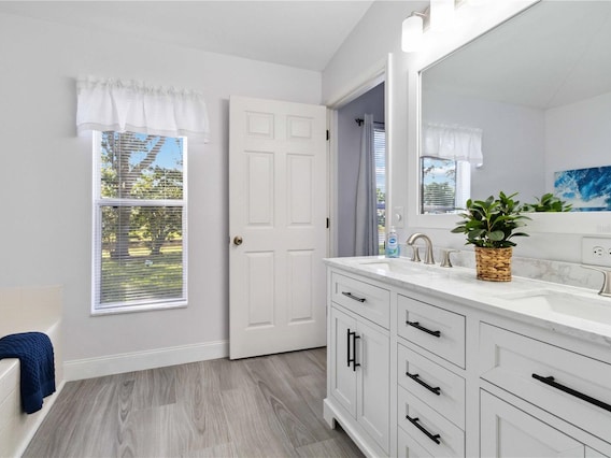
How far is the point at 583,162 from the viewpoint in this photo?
1160 millimetres

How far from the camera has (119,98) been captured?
2.17 metres

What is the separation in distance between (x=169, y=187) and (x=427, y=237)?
1904mm

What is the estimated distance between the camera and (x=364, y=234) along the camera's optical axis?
3273 millimetres

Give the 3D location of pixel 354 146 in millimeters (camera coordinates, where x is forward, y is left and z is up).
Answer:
(3284, -497, 845)

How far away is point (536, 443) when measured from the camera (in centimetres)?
79

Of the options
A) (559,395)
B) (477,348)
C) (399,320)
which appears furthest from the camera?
(399,320)

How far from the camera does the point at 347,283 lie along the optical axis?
1.59 meters

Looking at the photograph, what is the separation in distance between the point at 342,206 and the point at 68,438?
2673 millimetres

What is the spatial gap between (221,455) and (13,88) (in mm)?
2594

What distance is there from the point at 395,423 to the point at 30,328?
2.20 meters

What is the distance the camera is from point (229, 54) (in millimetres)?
2589

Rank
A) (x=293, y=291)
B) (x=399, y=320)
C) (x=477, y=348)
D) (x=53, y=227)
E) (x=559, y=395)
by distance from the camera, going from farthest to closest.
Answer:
(x=293, y=291) → (x=53, y=227) → (x=399, y=320) → (x=477, y=348) → (x=559, y=395)

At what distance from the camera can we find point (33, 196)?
6.81ft

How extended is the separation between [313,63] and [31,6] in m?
2.03

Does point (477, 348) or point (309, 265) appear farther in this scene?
point (309, 265)

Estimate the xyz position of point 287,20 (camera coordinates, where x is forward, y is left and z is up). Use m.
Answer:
(2.30, 0.13, 1.51)

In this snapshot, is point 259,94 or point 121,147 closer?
point 121,147

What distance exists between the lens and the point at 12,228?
203 centimetres

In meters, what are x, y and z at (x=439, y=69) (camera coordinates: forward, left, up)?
(1.72, -0.71, 0.85)

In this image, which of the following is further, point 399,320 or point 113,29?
point 113,29

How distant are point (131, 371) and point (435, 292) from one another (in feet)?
7.51

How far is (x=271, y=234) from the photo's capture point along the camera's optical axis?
8.62 feet
